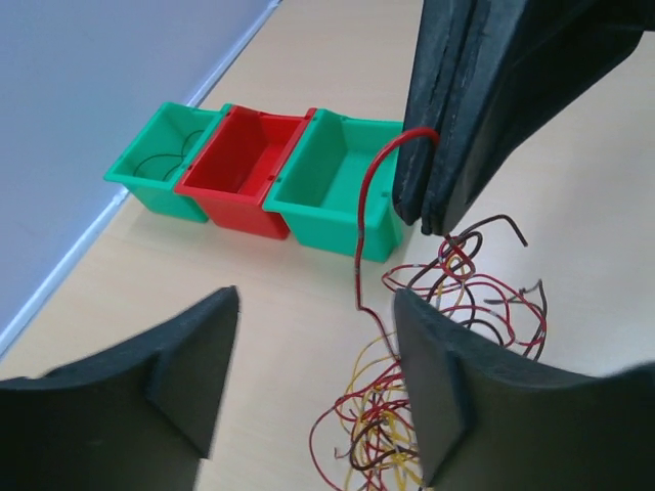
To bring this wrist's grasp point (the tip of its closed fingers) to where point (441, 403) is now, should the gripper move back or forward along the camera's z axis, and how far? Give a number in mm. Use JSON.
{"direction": "back", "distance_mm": 59}

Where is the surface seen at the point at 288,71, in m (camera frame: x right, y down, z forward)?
(-0.069, -0.293, 0.648)

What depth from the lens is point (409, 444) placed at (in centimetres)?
30.7

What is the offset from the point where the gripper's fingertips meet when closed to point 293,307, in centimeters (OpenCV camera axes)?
(-3.2, 4.1, 25.7)

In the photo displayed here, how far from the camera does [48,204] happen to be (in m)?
0.524

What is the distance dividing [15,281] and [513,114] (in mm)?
614

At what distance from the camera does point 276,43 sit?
70.9cm

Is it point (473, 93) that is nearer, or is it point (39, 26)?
point (473, 93)

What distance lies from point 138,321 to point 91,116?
30.7 cm

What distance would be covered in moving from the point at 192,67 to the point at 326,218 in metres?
0.494

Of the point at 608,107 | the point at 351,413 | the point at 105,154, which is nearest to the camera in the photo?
the point at 351,413

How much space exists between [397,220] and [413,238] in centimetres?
3.5

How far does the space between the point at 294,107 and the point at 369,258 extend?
0.301 metres

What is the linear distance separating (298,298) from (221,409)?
0.127 m

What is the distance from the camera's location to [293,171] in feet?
1.333

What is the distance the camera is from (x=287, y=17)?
0.751m

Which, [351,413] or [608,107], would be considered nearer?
[351,413]

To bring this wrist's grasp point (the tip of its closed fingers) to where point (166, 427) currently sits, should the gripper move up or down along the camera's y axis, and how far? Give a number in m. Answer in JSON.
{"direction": "down", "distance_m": 0.022}

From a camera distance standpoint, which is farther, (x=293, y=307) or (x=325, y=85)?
(x=325, y=85)

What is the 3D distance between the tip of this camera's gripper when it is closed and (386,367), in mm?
222

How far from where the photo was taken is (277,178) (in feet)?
1.314

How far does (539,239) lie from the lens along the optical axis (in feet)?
1.219

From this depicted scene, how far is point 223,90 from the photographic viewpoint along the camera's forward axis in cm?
67.3

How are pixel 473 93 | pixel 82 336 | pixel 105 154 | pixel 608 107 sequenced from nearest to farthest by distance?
1. pixel 473 93
2. pixel 608 107
3. pixel 82 336
4. pixel 105 154

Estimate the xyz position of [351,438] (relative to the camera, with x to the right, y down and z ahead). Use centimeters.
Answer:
(1.7, 15.2, 32.3)

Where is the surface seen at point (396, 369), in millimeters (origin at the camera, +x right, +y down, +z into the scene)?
(57, 102, 343)

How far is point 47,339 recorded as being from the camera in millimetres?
476
